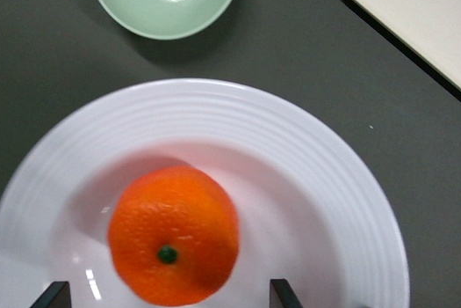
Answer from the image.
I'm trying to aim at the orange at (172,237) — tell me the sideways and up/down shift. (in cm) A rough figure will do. right 0, then up 3
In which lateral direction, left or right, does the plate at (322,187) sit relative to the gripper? right
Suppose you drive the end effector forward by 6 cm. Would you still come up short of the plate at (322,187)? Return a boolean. False
